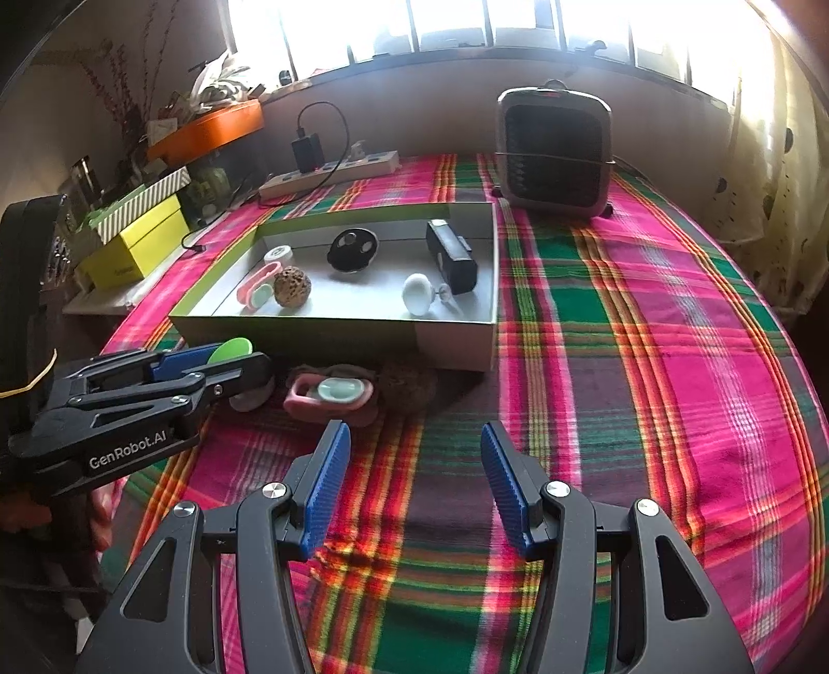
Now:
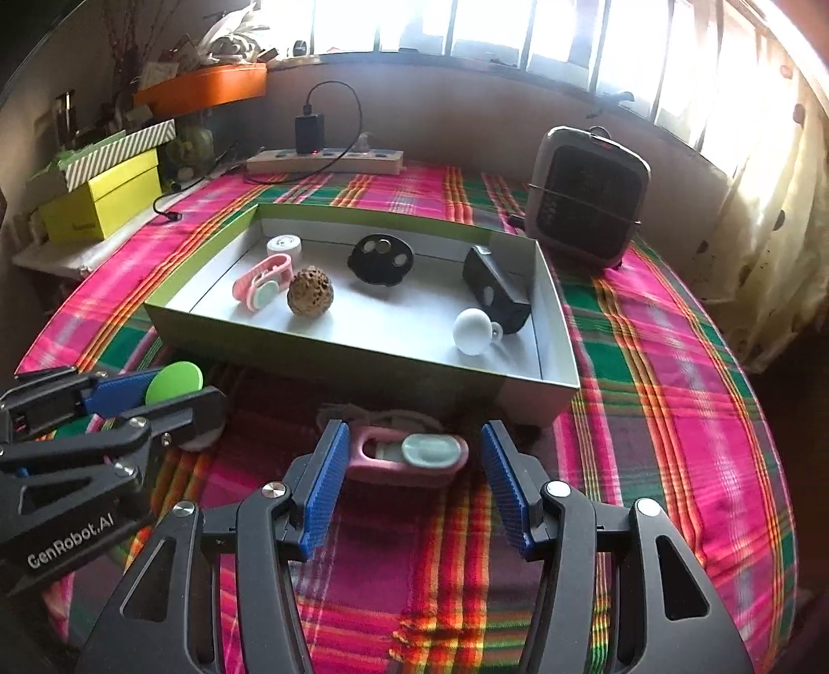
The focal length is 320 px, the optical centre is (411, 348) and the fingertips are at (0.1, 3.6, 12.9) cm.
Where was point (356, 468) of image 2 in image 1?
[290, 404]
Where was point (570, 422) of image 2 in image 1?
[519, 366]
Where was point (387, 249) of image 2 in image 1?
[353, 240]
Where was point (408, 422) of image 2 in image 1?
[343, 373]
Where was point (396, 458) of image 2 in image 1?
[316, 396]
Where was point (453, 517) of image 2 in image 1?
[382, 453]
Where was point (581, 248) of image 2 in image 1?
[559, 202]
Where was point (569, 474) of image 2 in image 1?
[511, 417]
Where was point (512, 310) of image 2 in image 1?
[456, 269]
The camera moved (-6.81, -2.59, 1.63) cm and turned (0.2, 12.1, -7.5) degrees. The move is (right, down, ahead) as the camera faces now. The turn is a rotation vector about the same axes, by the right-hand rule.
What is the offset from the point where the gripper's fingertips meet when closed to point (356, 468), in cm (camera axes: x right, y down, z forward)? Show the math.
Same point in image 1: (290, 404)
Lens distortion: small
Corrected for the turn = (290, 404) rotated by (-0.2, -12.1, 7.5) degrees = (197, 389)
Disparity in x = 197 - 356 = -159 px
Pixels from centre = 197 - 411 = -214 px
Depth = (focal length × move right - pixels from centre × move ahead) / disparity = (320 × (-6.81) - (-214) × 1.63) / (-159) = (-2179.2 - (-348.82)) / (-159) = -1830.38 / (-159) = 11.5 cm
Right of the camera ≈ -2.1 cm
Down from the camera ≈ 4.6 cm
Offset = (right, down, depth) - fingertips = (-2.1, 4.6, 11.5) - (0.1, 3.6, 12.9) = (-2.2, 1.0, -1.4) cm
Between the fingers? maybe
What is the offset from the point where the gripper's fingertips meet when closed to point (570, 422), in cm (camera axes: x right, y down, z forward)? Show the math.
Same point in image 1: (519, 366)
Lens distortion: too large to triangulate
Depth ≈ 16.1 cm
Right of the camera ≈ 8.9 cm
Down from the camera ≈ 4.2 cm
Offset = (right, down, depth) - fingertips = (8.9, 4.2, 16.1) - (0.1, 3.6, 12.9) = (8.8, 0.6, 3.2) cm
Between the fingers? no
